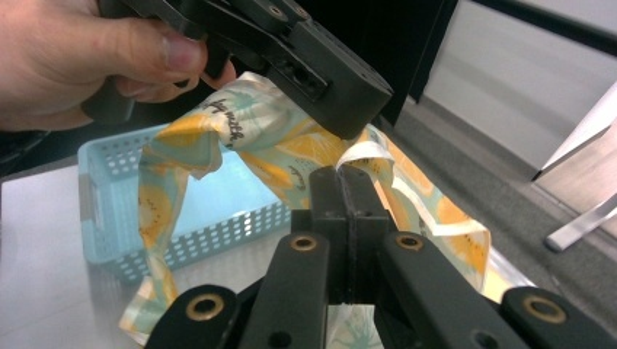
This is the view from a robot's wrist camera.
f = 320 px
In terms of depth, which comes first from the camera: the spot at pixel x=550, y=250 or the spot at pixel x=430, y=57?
the spot at pixel x=550, y=250
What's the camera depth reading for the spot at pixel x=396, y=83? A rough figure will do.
1.6 metres
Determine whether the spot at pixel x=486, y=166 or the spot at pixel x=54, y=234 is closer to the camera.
the spot at pixel x=54, y=234
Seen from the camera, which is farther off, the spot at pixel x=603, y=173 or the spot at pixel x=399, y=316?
the spot at pixel x=603, y=173
